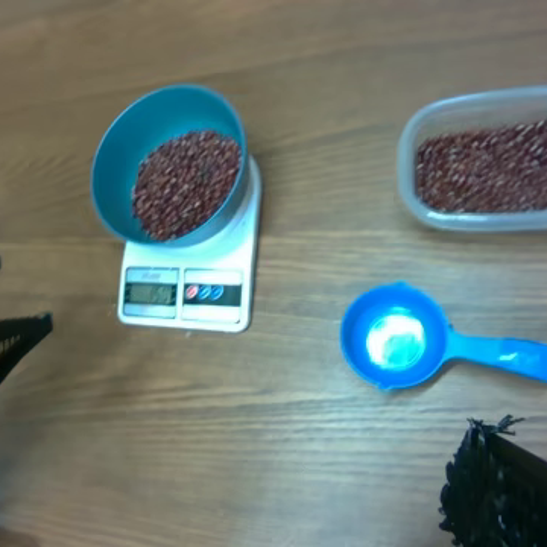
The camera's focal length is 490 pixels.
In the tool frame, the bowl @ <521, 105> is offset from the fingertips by 25 cm to the right, 3 cm up and 36 cm forward.
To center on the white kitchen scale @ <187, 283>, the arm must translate left.
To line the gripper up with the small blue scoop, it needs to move 16 cm to the right.
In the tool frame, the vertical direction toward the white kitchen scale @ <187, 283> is down.
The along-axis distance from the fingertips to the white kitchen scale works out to 40 cm.
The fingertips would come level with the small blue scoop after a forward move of 30 cm.
